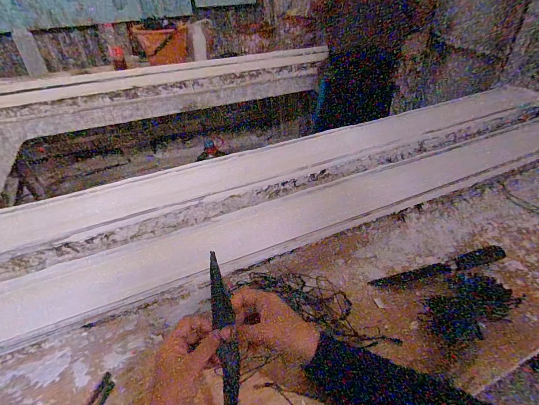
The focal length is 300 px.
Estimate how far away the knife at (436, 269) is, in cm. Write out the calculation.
Edge pixels: (374, 286), (504, 250)
Real size across the view: about 23.7 cm
Size in pixels = sqrt((504 - 374)^2 + (286 - 250)^2) = 135 px
Distance from the camera = focal length * real size / size in pixels = 300 * 23.7 / 135 = 52.7 cm
